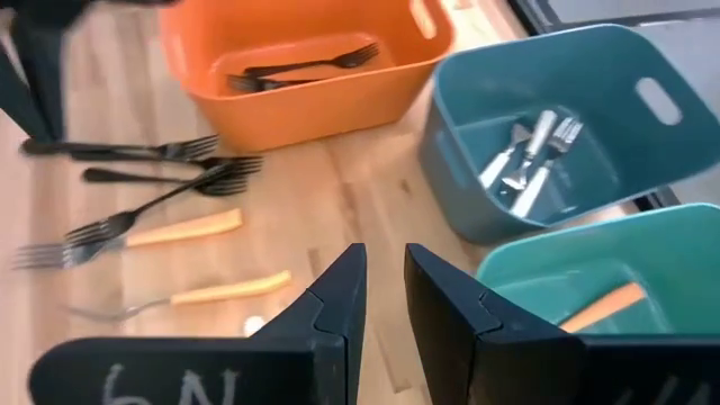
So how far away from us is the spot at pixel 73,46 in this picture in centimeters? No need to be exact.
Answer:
45
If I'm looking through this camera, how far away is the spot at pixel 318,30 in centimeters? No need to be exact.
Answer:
48
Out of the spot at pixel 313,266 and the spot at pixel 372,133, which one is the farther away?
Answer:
spot at pixel 372,133
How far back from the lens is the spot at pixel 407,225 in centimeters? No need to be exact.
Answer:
40
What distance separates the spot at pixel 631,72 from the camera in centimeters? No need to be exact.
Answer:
42
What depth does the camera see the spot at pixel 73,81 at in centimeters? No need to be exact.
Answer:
43
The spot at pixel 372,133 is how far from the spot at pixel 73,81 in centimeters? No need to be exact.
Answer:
36
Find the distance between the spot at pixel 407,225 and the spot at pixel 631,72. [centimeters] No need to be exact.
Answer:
31
